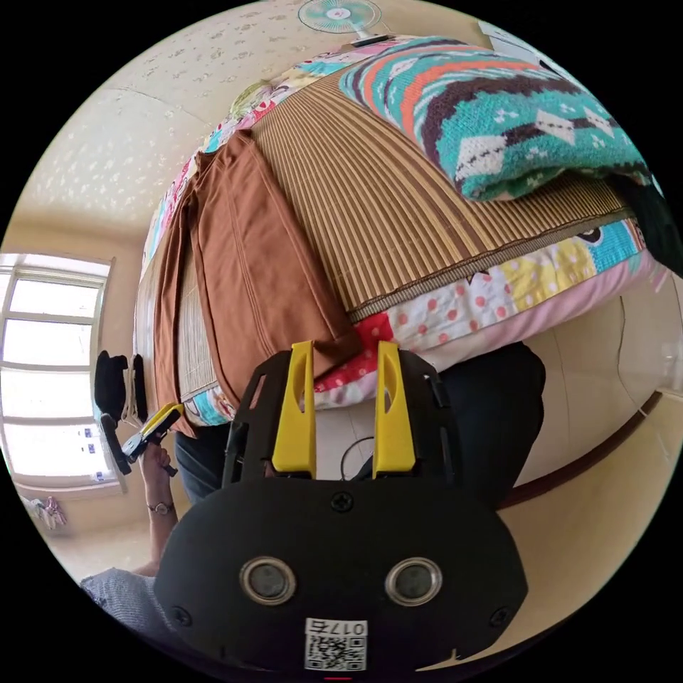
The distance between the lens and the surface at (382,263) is 7 in.
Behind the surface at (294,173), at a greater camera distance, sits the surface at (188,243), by 7 in.
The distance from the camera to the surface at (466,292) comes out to 6 in.
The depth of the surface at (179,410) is 15 in.
